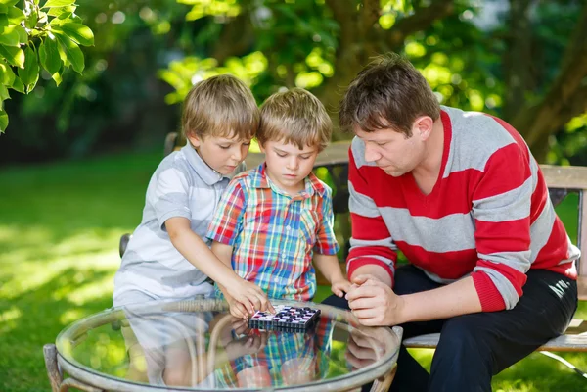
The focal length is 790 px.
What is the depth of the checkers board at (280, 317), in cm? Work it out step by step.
Edge pixels: (253, 315), (317, 321)
Real size: about 18.5 cm
Size in the image = sqrt((317 - 253)^2 + (321 - 315)^2) = 64 px
Distance from the camera = focal length * real size / size in the image = 790 * 18.5 / 64 = 228.4 cm
